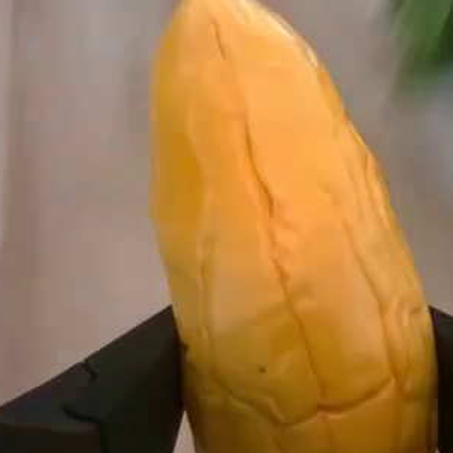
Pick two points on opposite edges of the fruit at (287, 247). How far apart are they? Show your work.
Real size ≈ 4.2 cm
Edges: (166, 269), (399, 228)
Apparent size = √((399 - 166)² + (269 - 228)²) = 237 px
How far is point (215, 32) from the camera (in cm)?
8.5
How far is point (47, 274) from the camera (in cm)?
20.7
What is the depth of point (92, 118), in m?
0.255
